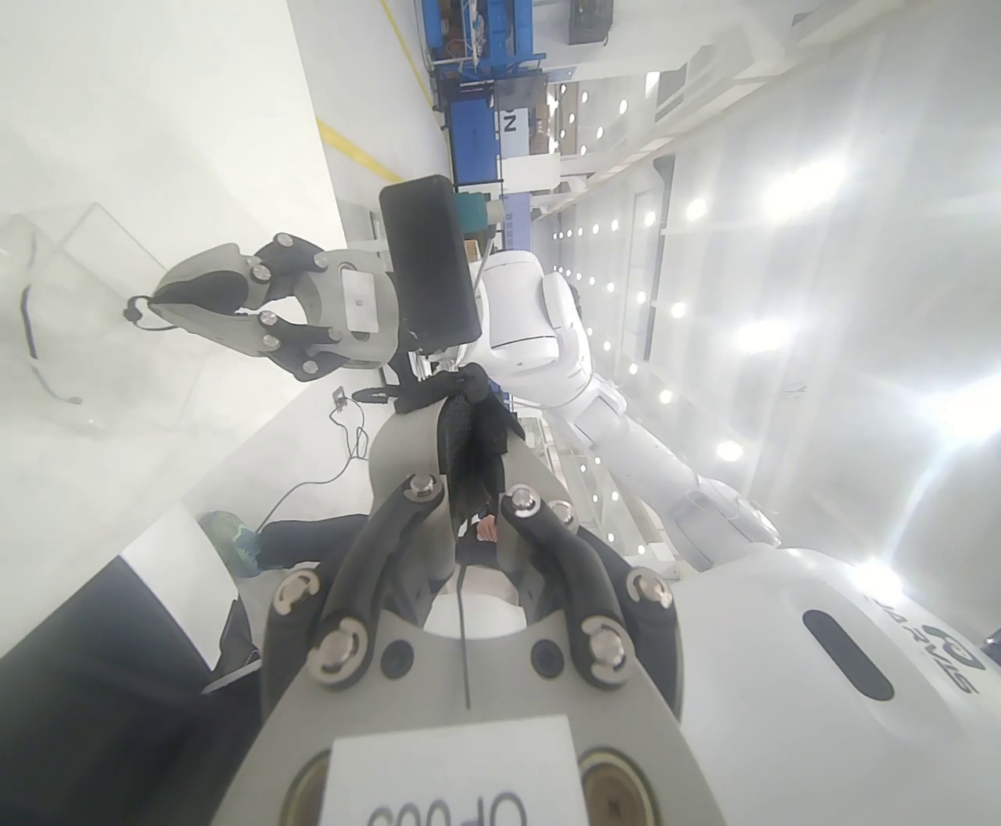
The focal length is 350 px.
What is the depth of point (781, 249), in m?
4.11
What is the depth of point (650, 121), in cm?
504.4
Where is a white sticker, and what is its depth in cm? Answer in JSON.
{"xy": [512, 773], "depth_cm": 4.8}
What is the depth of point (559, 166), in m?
5.69
